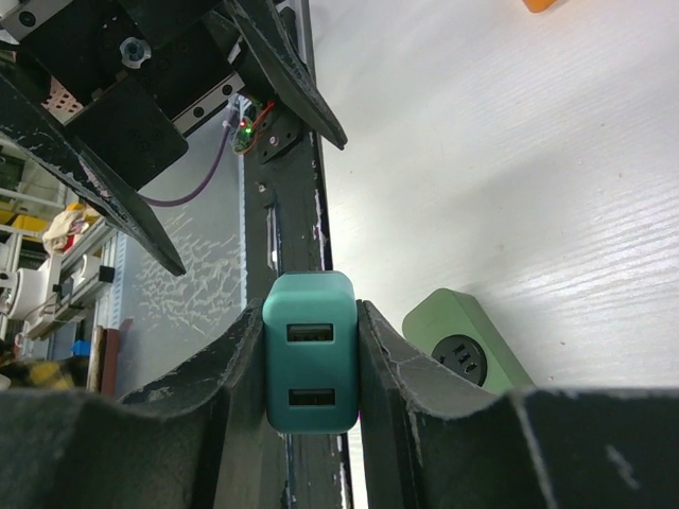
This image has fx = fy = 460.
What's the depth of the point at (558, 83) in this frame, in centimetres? It's 30.2 centimetres away.
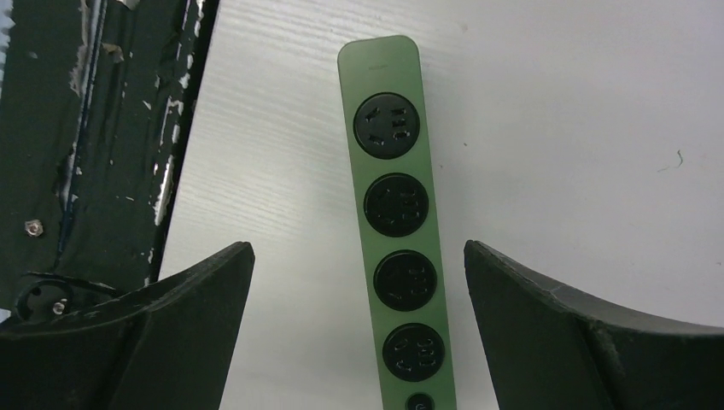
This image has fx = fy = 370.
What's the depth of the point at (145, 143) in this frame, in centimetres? It's 23.7 centimetres away.
